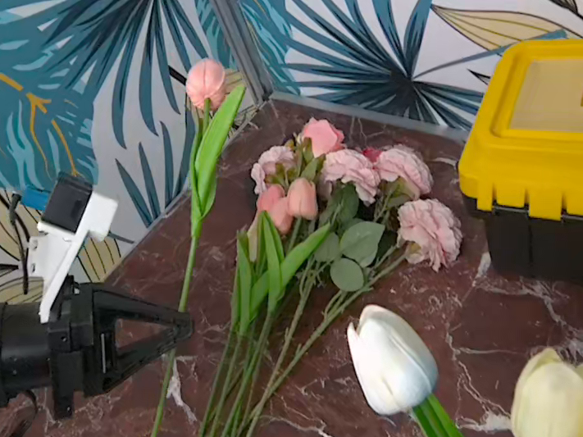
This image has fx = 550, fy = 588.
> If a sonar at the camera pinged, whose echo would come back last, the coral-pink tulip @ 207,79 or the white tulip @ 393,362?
the coral-pink tulip
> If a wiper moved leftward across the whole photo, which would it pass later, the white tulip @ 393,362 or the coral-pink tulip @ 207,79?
the coral-pink tulip
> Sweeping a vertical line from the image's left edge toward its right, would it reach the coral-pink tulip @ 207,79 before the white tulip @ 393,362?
yes
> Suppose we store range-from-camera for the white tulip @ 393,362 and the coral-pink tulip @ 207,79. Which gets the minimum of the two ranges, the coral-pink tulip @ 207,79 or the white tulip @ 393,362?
the white tulip
